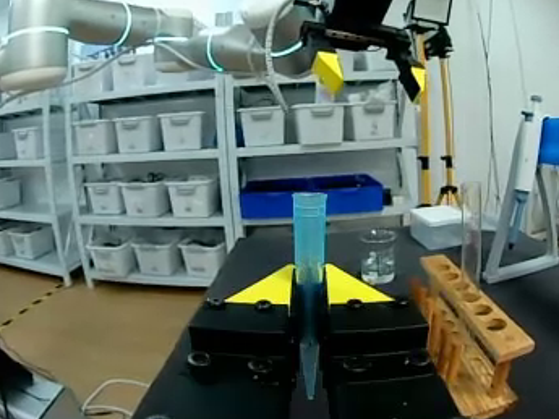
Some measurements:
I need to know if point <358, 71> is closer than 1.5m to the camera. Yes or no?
No
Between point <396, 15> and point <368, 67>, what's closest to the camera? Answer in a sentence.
Point <368, 67> is nearer the lens.
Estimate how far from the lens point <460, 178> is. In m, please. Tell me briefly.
Roughly 2.46m from the viewpoint.
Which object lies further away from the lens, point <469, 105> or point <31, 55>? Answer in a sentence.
It's point <469, 105>.
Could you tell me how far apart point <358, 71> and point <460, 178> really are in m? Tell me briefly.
approx 1.26m
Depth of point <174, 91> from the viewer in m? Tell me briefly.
1.96m, roughly.
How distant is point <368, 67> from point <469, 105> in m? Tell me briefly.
Approximately 1.09m.
